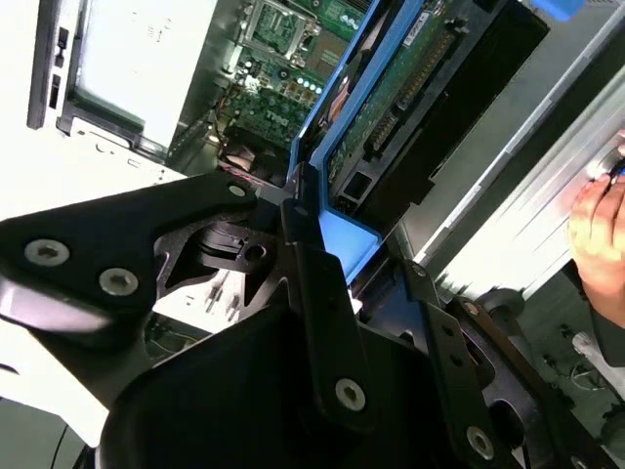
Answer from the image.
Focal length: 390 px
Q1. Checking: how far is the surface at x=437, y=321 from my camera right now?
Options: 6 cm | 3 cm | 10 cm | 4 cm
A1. 10 cm

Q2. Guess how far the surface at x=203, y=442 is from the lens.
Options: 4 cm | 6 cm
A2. 6 cm

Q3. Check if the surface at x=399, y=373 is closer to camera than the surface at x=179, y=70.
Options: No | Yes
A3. Yes

